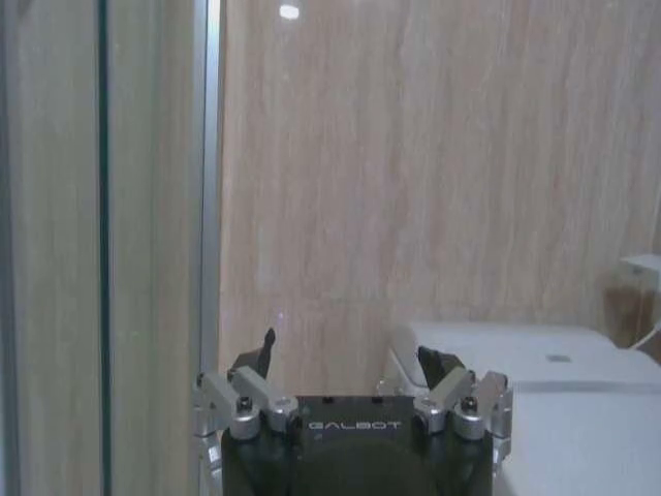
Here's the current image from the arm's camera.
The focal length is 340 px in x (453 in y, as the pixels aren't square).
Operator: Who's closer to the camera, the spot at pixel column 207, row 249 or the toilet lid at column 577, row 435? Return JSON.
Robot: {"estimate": "toilet lid at column 577, row 435"}
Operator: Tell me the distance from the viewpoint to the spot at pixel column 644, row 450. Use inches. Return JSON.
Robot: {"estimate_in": 15.9}
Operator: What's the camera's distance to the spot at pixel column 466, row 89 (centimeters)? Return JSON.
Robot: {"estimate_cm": 73.0}
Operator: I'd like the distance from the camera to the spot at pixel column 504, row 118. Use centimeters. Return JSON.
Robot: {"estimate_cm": 75.2}
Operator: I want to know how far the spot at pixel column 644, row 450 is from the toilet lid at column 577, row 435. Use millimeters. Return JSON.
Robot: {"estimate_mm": 75}
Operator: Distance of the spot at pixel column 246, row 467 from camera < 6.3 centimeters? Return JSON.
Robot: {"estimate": false}
